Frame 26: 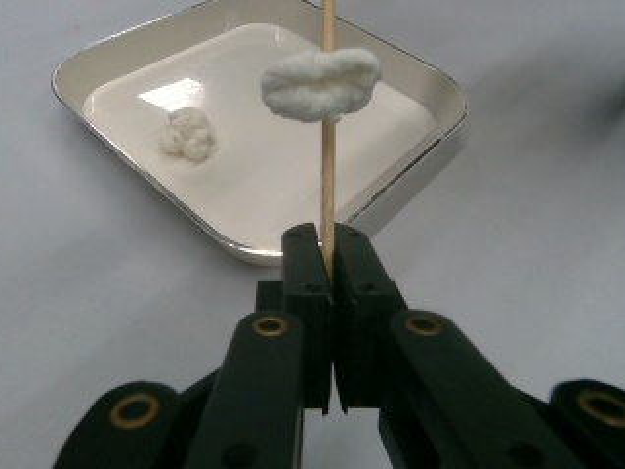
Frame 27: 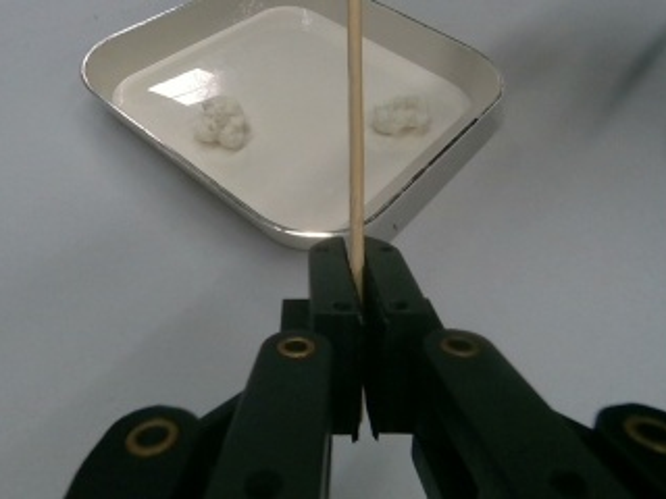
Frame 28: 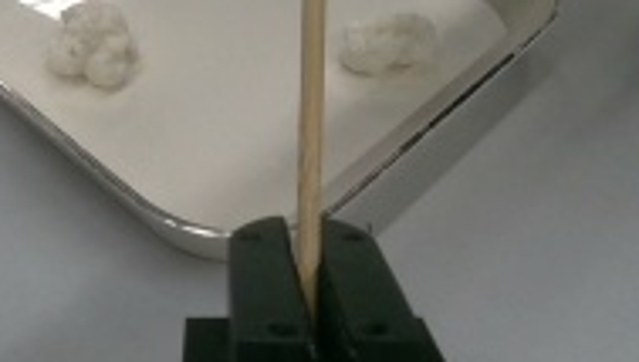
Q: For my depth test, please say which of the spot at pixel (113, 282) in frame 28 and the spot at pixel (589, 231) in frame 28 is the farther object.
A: spot at pixel (589, 231) in frame 28
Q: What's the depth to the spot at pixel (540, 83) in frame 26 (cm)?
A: 26.2
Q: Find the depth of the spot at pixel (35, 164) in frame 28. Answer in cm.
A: 16.9
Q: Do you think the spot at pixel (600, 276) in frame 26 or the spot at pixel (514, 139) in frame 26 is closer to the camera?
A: spot at pixel (600, 276) in frame 26
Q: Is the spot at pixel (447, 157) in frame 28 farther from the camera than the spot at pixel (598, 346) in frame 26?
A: Yes
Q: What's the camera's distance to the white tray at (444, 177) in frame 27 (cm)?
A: 19.9
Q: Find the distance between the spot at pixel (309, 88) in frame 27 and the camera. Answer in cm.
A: 22.0
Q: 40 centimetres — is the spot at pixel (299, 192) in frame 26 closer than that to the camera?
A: Yes
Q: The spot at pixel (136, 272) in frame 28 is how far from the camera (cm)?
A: 15.5
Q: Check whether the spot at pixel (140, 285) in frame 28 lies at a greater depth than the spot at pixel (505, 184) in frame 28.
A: No
